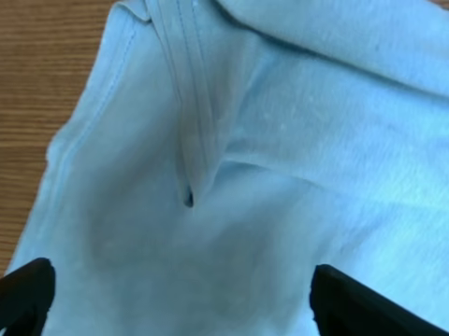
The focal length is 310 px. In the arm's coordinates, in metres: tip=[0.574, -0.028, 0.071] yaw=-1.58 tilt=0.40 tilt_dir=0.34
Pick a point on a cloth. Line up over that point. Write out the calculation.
Cloth: pixel (265, 153)
Where the gripper would land: (200, 220)
Gap right in the image ≈ 0.033 m
Gap up in the image ≈ 0.037 m
Image right, in the arm's axes = (cos(yaw), sin(yaw)) = (cos(-1.58), sin(-1.58)) = (-0.009, -1.000)
Image up, in the arm's axes = (-sin(yaw), cos(yaw)) = (1.000, -0.009)
Move = gap right · image right + gap up · image up = 0.033 · (-0.009, -1.000) + 0.037 · (1.000, -0.009) = (0.037, -0.033) m
New position = tip + move = (0.574, -0.028) + (0.037, -0.033) = (0.611, -0.061) m
Length of the move = √(0.037² + (-0.033)²) = 0.050 m
Lined up already (within 0.02 m)? 0.050 ≥ 0.02, so no
